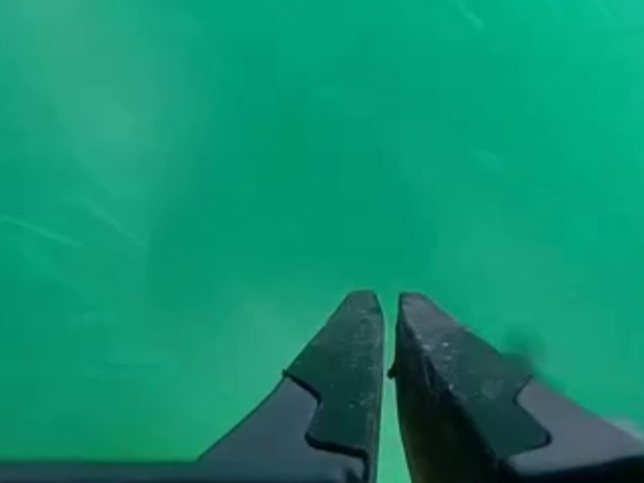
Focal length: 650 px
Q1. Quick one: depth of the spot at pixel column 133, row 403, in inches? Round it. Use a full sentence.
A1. The camera sees the spot at pixel column 133, row 403 at a depth of 10 in.

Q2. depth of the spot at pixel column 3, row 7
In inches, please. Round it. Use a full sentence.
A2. The spot at pixel column 3, row 7 sits 9 in from the camera.

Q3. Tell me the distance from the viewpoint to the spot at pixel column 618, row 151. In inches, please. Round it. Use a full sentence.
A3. The depth of the spot at pixel column 618, row 151 is 10 in.

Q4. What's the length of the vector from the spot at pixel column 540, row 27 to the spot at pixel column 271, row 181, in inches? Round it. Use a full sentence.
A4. The vector from the spot at pixel column 540, row 27 to the spot at pixel column 271, row 181 has a length of 5 in.

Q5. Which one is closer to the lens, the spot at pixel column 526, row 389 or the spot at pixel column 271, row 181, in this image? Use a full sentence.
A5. Measured from the camera, the closer of the spot at pixel column 526, row 389 and the spot at pixel column 271, row 181 is the spot at pixel column 526, row 389.

